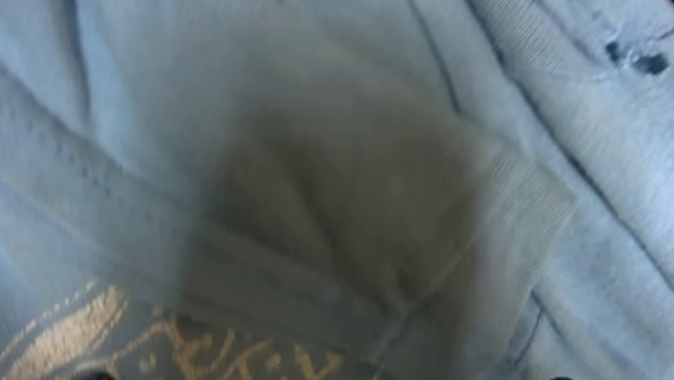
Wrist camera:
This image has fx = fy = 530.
Question: distance camera the spot at (x=243, y=336)
Report lengths in inches. A rough figure will do. Digits only.
Answer: 4

Question: What's the 3D distance the spot at (x=363, y=157) to the spot at (x=152, y=305)? Report lengths in inches. A rough figure will do. Digits only.
Answer: 2

Question: Taking depth into account, what's the distance between the spot at (x=567, y=106) and the spot at (x=243, y=336)? Report lengths in inches. A rough figure will do. Digits only.
Answer: 3

Question: Would the spot at (x=537, y=341) be farther from the viewpoint than the spot at (x=23, y=282)?
Answer: Yes.

Question: How far is the spot at (x=181, y=75) from where the picture was taken? Report lengths in inches. A rough figure will do. Digits only.
Answer: 4

Question: So is the spot at (x=567, y=106) further from the camera than 2 in, would you say?
Answer: Yes.

Question: I'd like to know the distance between the spot at (x=23, y=282) and the spot at (x=537, y=341). Report lengths in inches. A rough figure will do. Digits only.
Answer: 4

